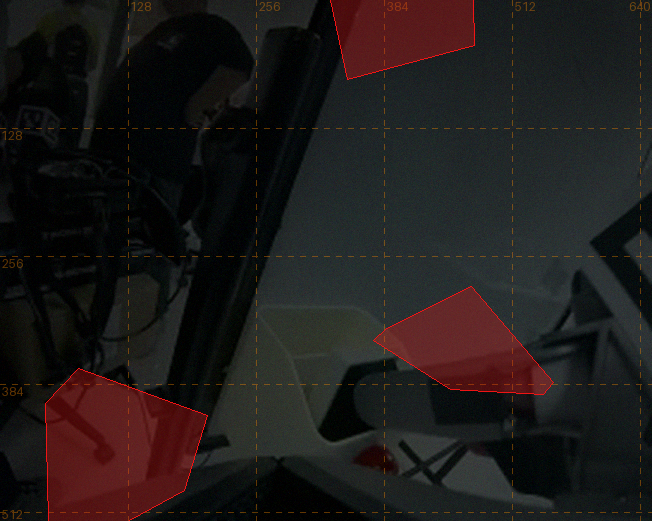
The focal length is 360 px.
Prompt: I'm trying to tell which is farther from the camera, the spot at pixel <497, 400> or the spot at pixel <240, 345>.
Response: The spot at pixel <240, 345>.

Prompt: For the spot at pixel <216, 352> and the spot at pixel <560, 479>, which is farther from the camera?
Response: The spot at pixel <216, 352>.

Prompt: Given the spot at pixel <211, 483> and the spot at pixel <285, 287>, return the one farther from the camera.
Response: The spot at pixel <285, 287>.

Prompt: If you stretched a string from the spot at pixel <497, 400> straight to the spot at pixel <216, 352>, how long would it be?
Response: About 18.2 cm.

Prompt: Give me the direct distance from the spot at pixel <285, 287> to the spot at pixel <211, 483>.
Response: About 19.1 cm.

